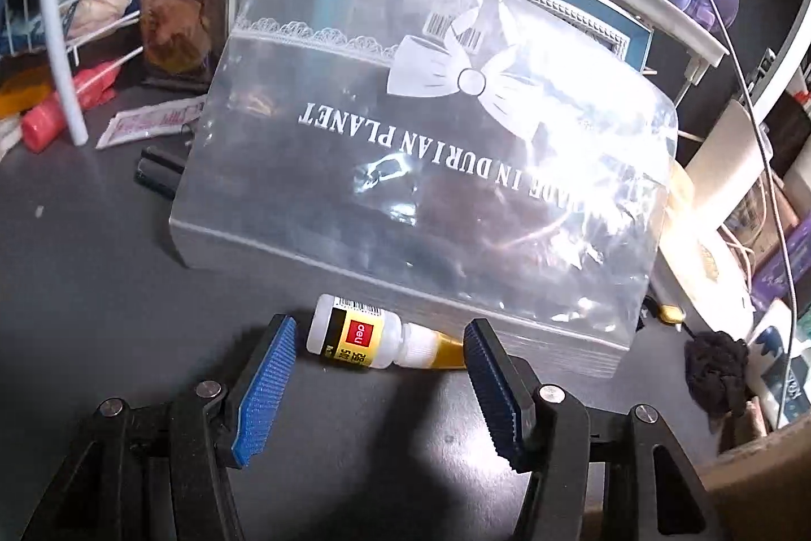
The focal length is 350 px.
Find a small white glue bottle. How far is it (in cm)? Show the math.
Location: (353, 333)
Edges: (381, 368), (396, 314)
Size in pixels = √((396 - 381)² + (368 - 314)²) = 56 px
Physical size ≈ 2.0 cm
Depth = focal length × physical size / size in pixels = 350 × 2.0 / 56 = 12.5 cm
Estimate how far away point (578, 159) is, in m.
0.133
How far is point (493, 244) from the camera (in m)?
0.136
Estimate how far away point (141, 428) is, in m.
0.063
